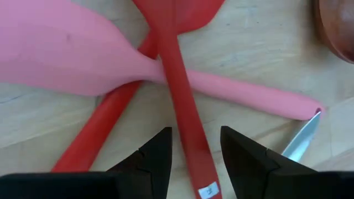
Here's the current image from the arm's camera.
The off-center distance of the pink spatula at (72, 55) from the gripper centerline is 5.6cm to the left.
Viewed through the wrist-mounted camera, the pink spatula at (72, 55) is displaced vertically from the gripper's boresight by 4.8cm up.
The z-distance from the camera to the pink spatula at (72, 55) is 7.7cm.
